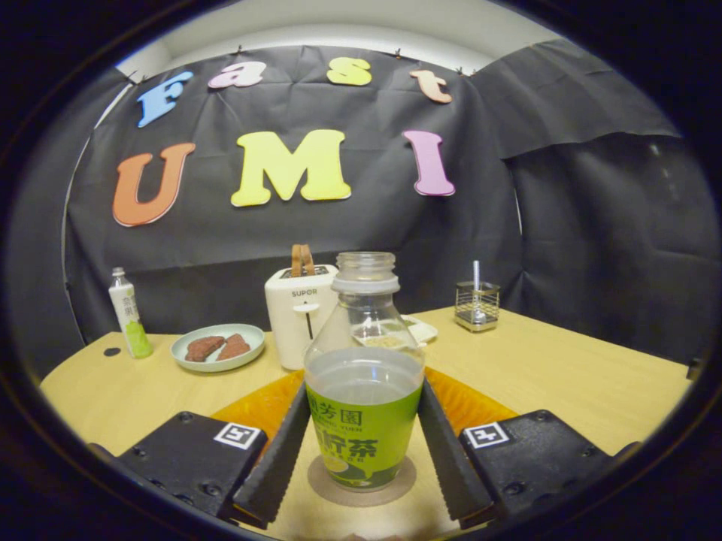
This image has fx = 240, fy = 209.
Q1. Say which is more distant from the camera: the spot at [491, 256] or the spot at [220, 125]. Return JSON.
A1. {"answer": "spot at [491, 256]"}

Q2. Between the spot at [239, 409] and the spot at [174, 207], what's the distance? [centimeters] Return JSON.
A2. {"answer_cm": 67.6}

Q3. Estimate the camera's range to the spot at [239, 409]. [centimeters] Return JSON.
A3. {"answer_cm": 8.7}

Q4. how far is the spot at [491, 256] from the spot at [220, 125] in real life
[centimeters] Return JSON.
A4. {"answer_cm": 107.4}

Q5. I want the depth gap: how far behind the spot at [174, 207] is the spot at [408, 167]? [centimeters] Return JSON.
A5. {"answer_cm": 19.5}

